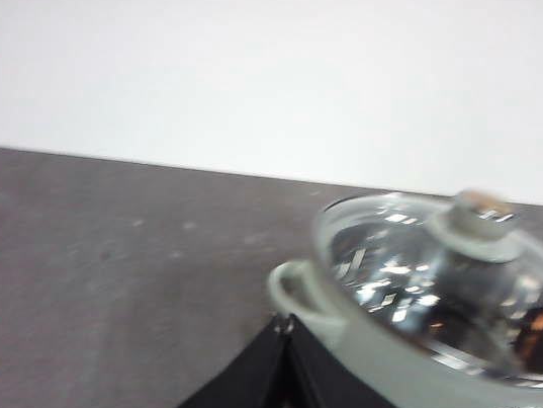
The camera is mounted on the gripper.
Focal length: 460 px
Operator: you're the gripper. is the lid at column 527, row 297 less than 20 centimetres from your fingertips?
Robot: No.
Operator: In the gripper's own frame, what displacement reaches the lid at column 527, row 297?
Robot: Right 21.6 centimetres, then down 12.3 centimetres, then forward 25.2 centimetres.
